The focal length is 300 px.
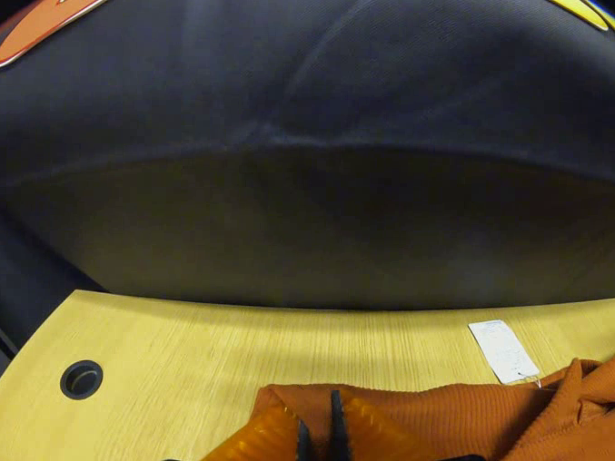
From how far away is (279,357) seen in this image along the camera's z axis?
0.20 m

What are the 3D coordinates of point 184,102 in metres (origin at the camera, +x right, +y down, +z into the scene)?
(-0.061, -0.075, 0.124)

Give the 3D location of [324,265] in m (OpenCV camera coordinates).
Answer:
(0.012, 0.026, 0.193)

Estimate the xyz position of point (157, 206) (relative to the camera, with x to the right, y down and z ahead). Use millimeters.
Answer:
(-96, -20, 169)

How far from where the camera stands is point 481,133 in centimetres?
12.0

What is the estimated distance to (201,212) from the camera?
17.0 cm

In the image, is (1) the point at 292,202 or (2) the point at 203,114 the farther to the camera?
(1) the point at 292,202

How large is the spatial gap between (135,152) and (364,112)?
0.13 meters

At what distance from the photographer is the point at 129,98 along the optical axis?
121 mm

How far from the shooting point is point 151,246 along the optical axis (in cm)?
19.8

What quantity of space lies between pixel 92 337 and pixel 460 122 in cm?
36.4

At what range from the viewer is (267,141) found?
0.14 meters

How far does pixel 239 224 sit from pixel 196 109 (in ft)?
0.27

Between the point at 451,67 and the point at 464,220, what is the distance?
9.9 cm

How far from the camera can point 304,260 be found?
0.628 ft

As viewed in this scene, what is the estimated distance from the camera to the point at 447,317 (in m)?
0.23

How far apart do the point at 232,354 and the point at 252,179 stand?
15.6 cm

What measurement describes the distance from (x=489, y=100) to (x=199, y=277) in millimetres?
236

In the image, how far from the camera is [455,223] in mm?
157

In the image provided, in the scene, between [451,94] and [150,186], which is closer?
[451,94]

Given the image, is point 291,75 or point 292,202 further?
point 292,202

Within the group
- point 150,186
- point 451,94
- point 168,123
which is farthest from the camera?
point 150,186

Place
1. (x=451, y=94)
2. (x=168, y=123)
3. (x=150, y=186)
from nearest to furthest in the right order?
(x=451, y=94), (x=168, y=123), (x=150, y=186)
